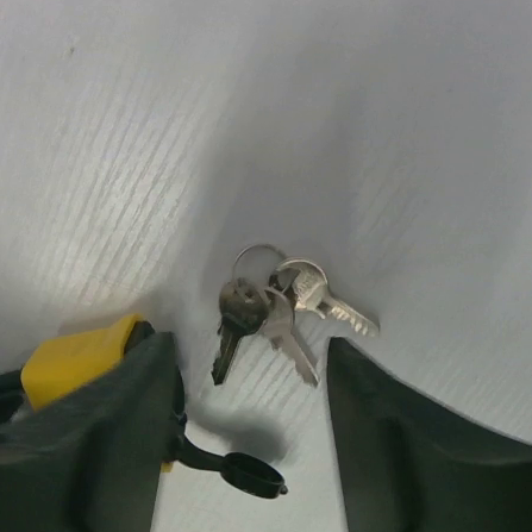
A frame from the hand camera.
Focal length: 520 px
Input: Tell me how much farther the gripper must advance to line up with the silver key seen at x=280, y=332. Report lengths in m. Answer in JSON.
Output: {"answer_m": 0.017}
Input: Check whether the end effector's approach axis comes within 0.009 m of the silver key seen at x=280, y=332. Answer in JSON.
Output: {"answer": false}
